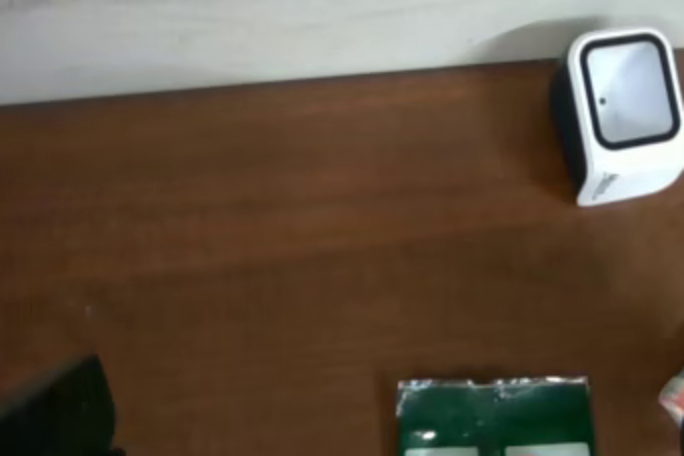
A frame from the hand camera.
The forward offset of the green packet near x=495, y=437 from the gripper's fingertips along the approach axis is 25.1 centimetres.
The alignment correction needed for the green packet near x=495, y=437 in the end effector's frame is 4.0 centimetres right and 30.4 centimetres down.
